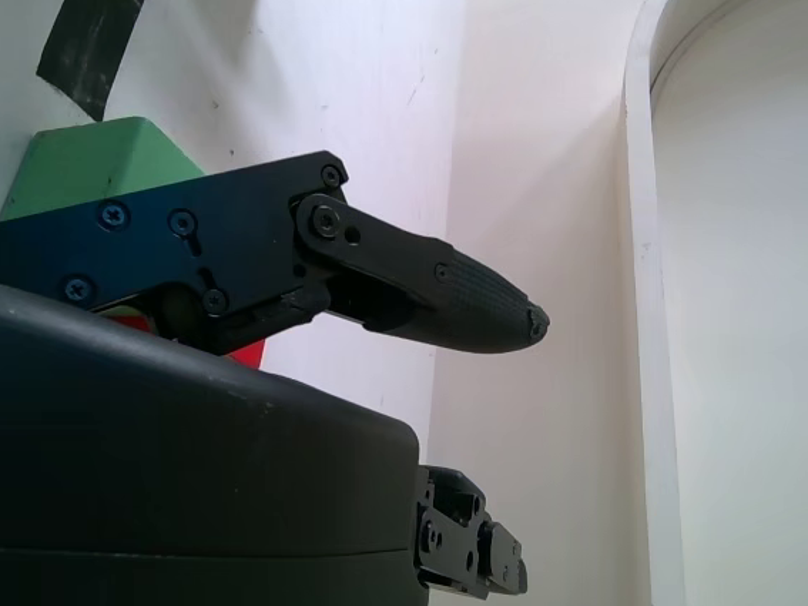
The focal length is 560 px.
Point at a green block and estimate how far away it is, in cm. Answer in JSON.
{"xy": [73, 166], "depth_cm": 17.0}
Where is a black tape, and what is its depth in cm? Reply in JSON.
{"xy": [86, 44], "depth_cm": 20.6}
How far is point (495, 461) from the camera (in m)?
0.80
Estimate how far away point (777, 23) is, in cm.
94.8
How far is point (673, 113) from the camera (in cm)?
95.9
